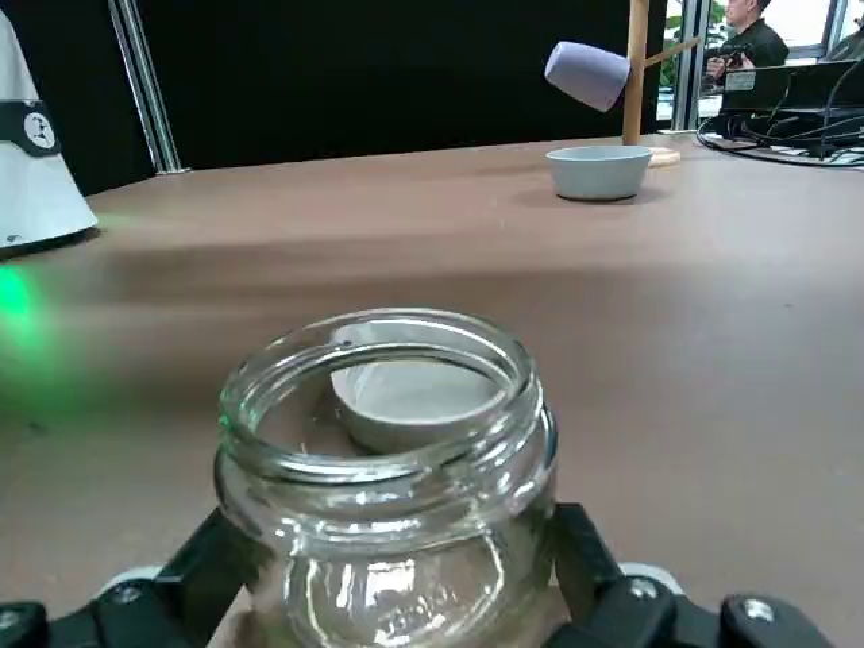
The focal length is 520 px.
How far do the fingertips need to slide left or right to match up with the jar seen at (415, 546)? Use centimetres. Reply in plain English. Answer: I need to move sideways to line up with the jar seen at (415, 546), and the move is 0.5 cm right.
